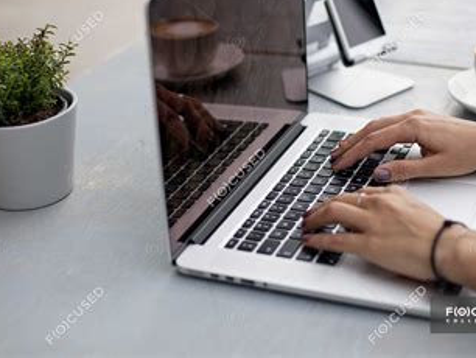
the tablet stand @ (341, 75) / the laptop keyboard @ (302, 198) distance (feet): 1
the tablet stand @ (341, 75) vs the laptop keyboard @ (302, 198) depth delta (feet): 1
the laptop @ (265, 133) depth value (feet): 4
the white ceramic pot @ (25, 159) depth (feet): 4
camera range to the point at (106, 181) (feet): 4
